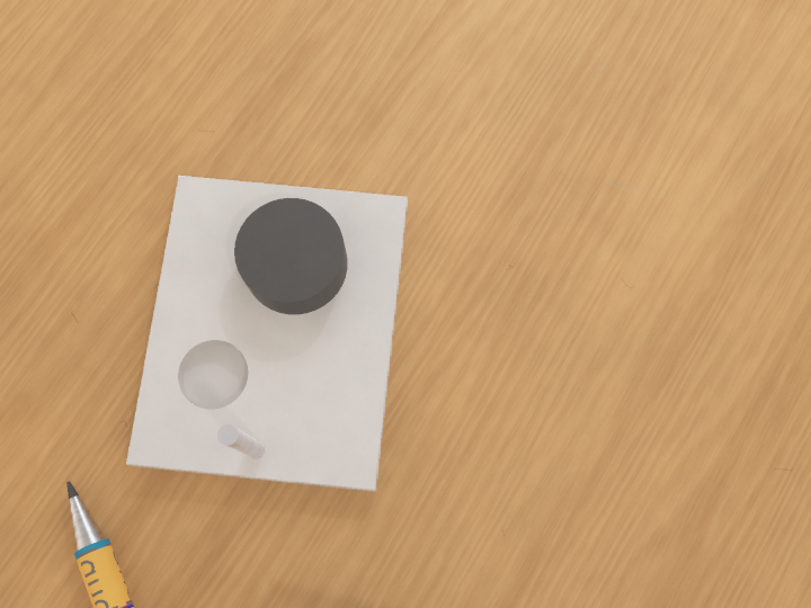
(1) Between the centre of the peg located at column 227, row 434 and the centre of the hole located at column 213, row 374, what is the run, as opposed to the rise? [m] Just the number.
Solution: 0.040
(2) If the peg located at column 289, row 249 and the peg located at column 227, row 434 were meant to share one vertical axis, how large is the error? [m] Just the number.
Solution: 0.088
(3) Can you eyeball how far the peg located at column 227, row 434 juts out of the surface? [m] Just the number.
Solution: 0.062
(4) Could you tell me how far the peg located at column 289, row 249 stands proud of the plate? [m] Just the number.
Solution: 0.023
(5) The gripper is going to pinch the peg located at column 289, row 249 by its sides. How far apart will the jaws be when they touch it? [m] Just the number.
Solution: 0.049
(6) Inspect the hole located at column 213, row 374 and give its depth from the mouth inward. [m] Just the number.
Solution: 0.010
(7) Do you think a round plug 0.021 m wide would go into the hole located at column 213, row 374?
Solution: Yes
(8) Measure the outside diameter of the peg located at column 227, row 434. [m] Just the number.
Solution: 0.008
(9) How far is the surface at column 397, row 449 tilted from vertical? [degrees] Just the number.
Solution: 90
